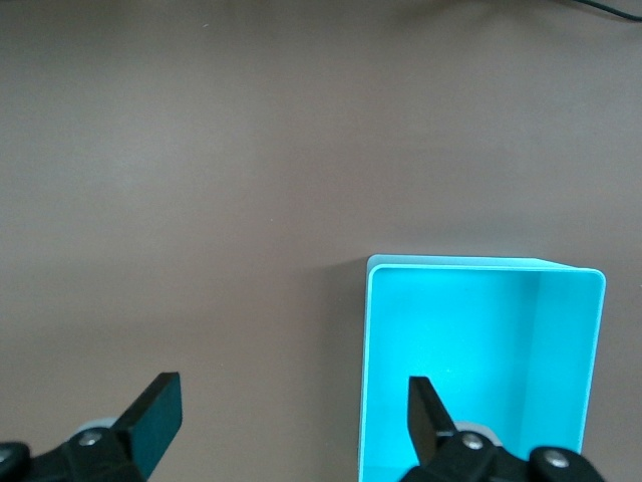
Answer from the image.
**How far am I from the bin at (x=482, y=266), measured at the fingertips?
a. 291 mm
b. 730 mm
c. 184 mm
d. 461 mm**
a.

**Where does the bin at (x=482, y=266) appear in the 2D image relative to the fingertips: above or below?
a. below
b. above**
b.

